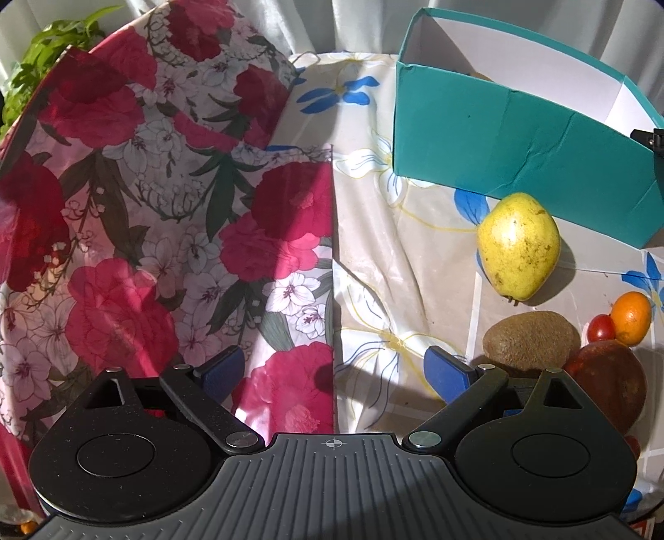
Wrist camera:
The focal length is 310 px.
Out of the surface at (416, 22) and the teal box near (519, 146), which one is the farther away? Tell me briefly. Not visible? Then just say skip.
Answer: Farther: the surface at (416, 22)
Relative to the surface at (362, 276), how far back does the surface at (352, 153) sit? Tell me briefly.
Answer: That's about 5.9 centimeters.
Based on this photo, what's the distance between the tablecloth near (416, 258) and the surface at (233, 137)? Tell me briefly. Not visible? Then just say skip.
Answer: ~20.5 centimeters
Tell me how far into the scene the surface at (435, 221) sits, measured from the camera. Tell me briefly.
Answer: About 23.8 centimeters from the camera.
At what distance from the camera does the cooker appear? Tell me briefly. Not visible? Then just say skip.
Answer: skip
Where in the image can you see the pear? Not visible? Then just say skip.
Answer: (519, 247)
